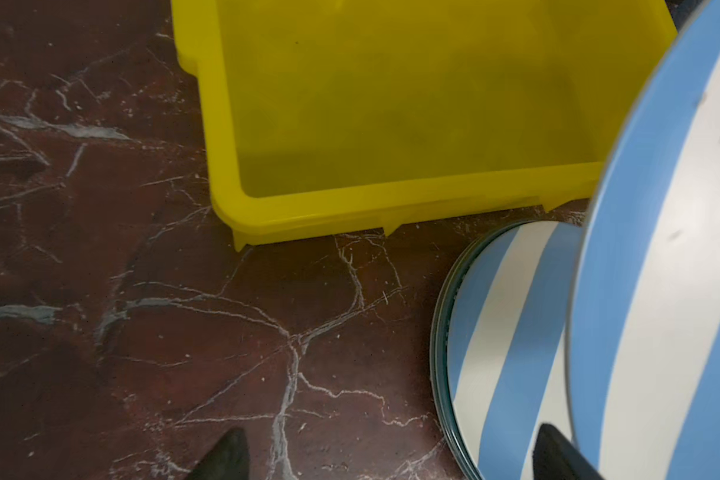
**Question:** does the tool need to go right to center on the yellow plastic bin at (424, 30)
**Answer:** Yes.

**Question:** camera image wise should i go up or down to be aiming at the yellow plastic bin at (424, 30)
**Answer:** up

**Question:** What's the remaining forward stroke to the yellow plastic bin at (424, 30) (inches)? Round it.
**Answer:** 13

